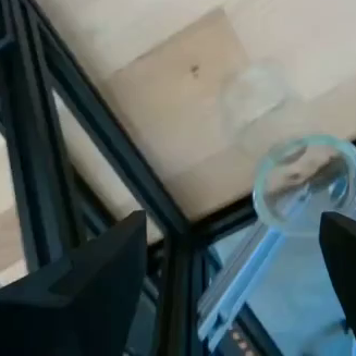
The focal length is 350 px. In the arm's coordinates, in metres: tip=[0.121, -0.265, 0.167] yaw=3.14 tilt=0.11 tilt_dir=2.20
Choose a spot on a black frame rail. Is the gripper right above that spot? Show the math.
Black frame rail: at (28, 171)
Spot straight below the gripper: (200, 92)
Error right in the image ≈ -0.082 m
Error up in the image ≈ -0.003 m
Image right, in the arm's axes = (cos(yaw), sin(yaw)) = (cos(3.14), sin(3.14)) = (-1.000, 0.002)
Image up, in the arm's axes = (-sin(yaw), cos(yaw)) = (-0.002, -1.000)
Move = error right × image right + error up × image up = -0.082 × (-1.000, 0.002) + (-0.003) × (-0.002, -1.000) = (0.082, 0.003) m
Goal = tip + move = (0.121, -0.265) + (0.082, 0.003) = (0.203, -0.262) m
Length of the move = √(0.082² + 0.003²) = 0.082 m
Lined up (within 0.02 m)? 0.082 ≥ 0.02, so no
